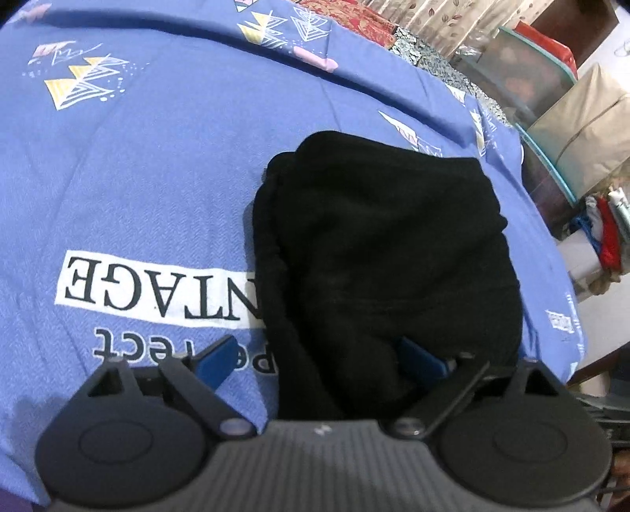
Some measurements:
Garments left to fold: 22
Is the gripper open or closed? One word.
Open

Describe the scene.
A folded black cloth item lies on a blue printed sheet, with a dark gripper with blue pads reaching in from the bottom of the view. Behind it are patterned fabrics, a patterned curtain and clear storage containers. More fabric and colorful items are piled on the right.

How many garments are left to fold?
22 garments

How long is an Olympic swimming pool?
50 meters

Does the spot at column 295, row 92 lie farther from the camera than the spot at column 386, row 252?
Yes

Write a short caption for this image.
A gripper reaches toward a folded black garment on a blue printed sheet.

